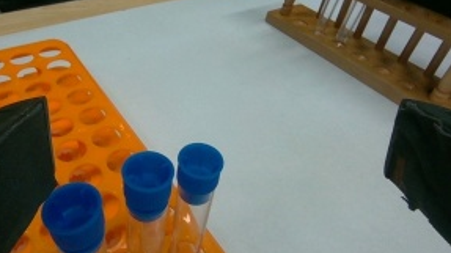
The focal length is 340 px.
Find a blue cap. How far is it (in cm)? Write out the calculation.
Pixel: (148, 172)
Edge pixels: (147, 151), (147, 220)
Size in pixels = 220 - 151 = 69 px
Real size ~ 2.2 cm
Depth = focal length * real size / size in pixels = 340 * 2.2 / 69 = 10.8 cm
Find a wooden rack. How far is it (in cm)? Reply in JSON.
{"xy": [382, 69], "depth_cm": 37.7}
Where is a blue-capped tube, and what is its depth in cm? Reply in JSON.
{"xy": [200, 156], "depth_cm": 12.4}
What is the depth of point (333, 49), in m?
0.398
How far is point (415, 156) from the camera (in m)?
0.076
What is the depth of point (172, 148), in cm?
27.7
